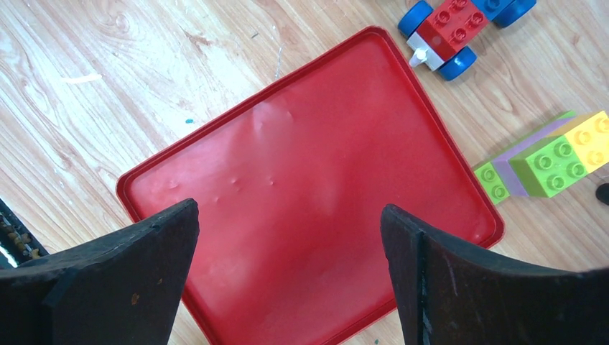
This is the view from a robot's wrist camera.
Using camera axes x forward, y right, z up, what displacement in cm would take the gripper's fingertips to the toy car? (6.0, 10.0, 11.4)
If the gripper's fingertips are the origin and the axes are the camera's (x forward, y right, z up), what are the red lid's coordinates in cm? (10.0, 3.1, 3.7)
